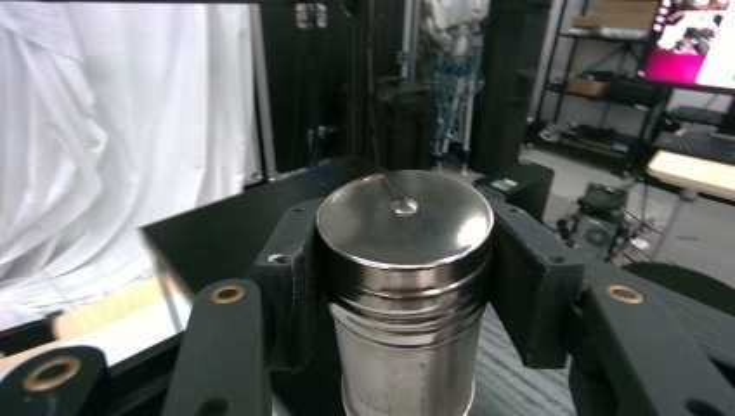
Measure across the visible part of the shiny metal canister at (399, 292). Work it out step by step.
Physical size: about 3.6 cm
Edge pixels: (325, 292), (486, 292)
Size in pixels = 486 - 325 = 161 px
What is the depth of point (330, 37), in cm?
196.0
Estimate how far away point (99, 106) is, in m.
1.415
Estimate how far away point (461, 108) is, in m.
2.288
